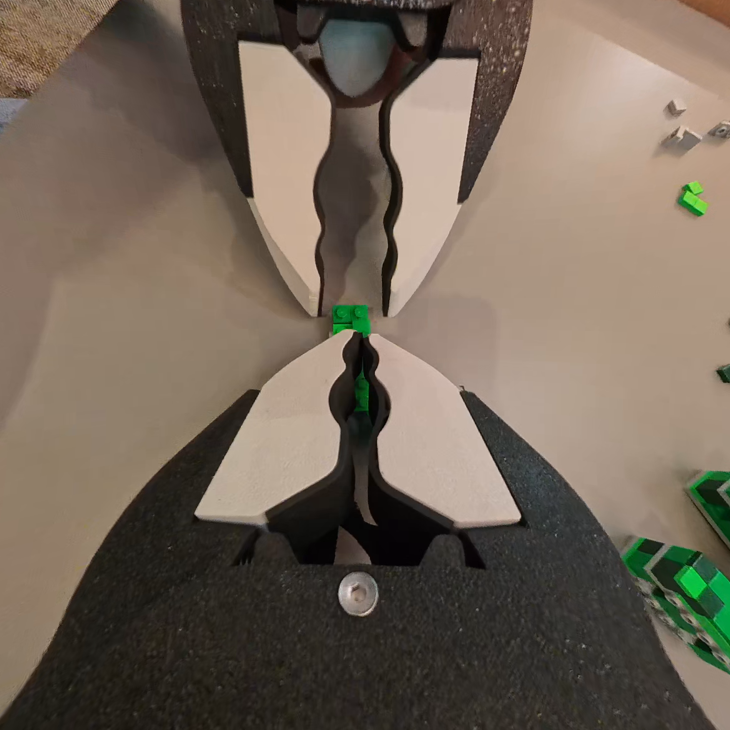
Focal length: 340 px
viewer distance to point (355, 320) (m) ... 0.154
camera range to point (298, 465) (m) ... 0.074
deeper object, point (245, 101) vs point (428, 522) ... point (245, 101)
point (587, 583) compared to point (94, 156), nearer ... point (587, 583)
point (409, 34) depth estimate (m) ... 0.095
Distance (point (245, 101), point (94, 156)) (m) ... 0.117
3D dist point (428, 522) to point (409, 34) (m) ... 0.128
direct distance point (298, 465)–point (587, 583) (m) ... 0.055
